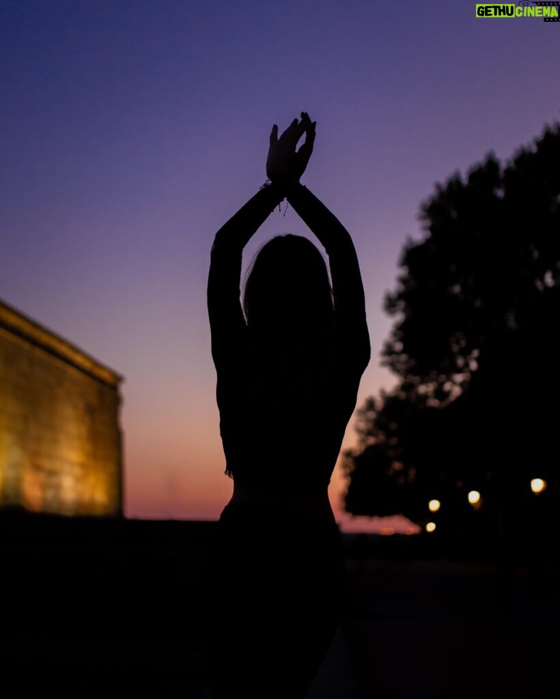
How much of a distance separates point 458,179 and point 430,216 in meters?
1.80

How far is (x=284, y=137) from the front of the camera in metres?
2.24

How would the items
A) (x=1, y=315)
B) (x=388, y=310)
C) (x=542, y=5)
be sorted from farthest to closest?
(x=388, y=310), (x=1, y=315), (x=542, y=5)

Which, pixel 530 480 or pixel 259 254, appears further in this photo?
pixel 530 480

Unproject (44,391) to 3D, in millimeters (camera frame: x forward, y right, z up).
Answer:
(27625, -7769, -1387)

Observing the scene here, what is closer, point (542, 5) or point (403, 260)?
point (542, 5)

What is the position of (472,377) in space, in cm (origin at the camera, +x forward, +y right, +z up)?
(3162, 727, -105)

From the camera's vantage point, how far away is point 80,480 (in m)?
30.5

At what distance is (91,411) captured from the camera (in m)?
32.6

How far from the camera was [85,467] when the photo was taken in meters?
31.1

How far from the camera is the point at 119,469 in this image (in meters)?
35.2

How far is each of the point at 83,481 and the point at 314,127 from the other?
2992 centimetres

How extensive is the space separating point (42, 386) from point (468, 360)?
1605 centimetres

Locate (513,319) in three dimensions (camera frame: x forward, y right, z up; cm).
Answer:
(3109, 869, 113)

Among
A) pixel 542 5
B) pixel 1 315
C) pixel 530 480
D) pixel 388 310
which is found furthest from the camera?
pixel 388 310

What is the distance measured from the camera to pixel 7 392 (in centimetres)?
2466

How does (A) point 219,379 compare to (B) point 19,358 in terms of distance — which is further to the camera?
(B) point 19,358

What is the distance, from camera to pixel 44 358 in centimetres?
2792

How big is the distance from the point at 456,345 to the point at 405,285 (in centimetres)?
342

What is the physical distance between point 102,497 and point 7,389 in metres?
9.35

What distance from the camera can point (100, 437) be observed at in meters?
33.4

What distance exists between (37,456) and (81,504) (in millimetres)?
4414

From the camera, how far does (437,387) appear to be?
34156 millimetres
